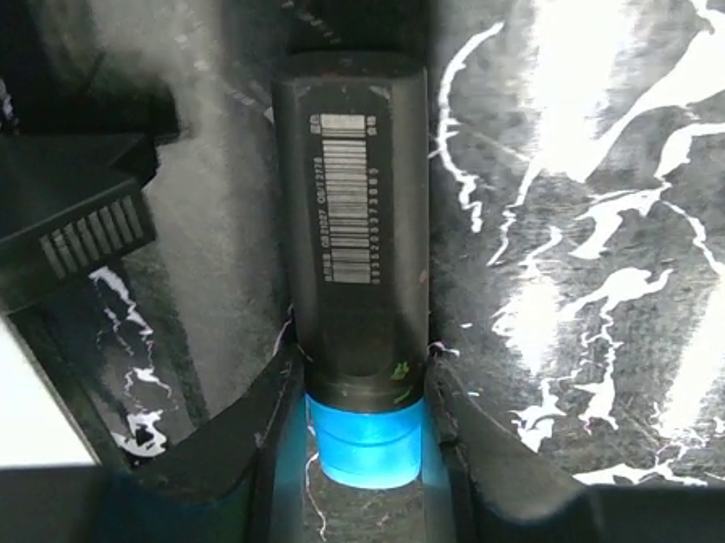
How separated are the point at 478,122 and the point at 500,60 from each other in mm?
11

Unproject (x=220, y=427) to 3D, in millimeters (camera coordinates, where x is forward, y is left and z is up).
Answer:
(94, 21, -23)

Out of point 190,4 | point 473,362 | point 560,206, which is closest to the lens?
point 190,4

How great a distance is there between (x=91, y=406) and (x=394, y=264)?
0.07m

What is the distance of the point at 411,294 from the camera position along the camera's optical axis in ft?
0.40

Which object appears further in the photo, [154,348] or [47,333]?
[154,348]

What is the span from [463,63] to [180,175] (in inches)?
2.17

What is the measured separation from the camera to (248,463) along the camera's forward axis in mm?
79

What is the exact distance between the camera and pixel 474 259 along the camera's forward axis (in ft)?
0.42

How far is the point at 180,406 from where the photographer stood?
16.6 centimetres

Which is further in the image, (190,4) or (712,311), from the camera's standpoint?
(712,311)

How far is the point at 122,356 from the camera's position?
0.15 meters

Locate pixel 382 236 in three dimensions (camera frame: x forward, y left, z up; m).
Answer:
(0.112, -0.004, 0.006)

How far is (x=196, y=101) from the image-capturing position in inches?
4.26

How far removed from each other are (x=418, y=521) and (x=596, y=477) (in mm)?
58

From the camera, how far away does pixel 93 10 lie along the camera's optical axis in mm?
99

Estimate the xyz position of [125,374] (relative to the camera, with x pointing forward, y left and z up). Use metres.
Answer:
(0.157, 0.059, -0.026)

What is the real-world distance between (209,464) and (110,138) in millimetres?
61

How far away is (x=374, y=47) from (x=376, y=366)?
63 millimetres

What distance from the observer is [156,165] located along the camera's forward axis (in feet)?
0.38

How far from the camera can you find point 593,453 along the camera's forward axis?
0.571ft

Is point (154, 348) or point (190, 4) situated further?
point (154, 348)

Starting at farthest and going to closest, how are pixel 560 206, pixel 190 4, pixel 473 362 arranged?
pixel 473 362 > pixel 560 206 > pixel 190 4
